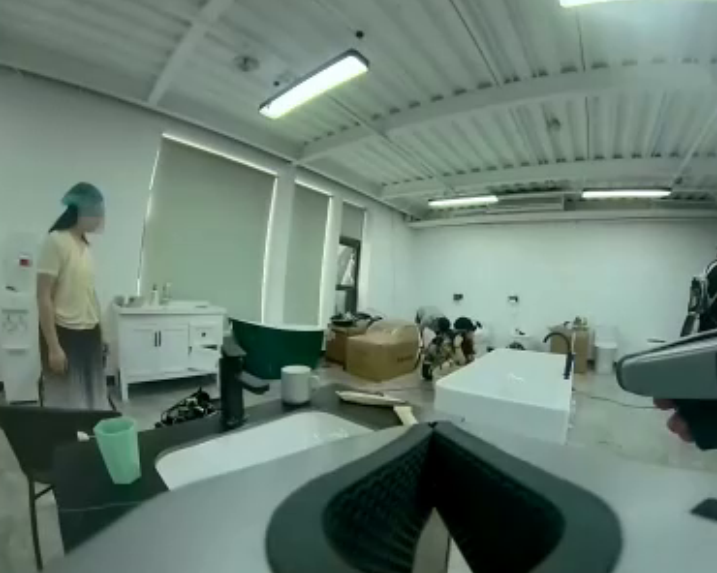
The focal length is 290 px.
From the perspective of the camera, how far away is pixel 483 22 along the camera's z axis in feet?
4.620

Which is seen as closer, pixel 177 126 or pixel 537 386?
pixel 537 386

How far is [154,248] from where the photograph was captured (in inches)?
114.74

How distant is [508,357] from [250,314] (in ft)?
10.184

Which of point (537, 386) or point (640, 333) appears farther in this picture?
point (640, 333)

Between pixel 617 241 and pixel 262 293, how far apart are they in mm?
5410

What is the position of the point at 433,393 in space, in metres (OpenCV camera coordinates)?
(0.755, 1.144, 2.903)

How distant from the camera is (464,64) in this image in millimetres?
1883

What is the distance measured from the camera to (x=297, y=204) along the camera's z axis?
424.1 centimetres

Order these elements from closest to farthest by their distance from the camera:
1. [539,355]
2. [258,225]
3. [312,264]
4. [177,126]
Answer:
[539,355], [177,126], [258,225], [312,264]

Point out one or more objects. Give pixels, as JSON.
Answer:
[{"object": "cup", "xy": [117, 450]}]

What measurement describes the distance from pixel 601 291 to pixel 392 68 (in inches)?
171.56

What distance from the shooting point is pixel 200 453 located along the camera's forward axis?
1.774ft

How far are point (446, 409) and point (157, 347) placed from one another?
249.7 centimetres

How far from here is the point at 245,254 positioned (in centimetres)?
371.4

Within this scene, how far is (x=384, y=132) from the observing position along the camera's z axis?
283.7 centimetres

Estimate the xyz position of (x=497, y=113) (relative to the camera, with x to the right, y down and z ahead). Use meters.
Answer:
(1.308, -1.755, 2.428)

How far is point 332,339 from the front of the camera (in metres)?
4.056
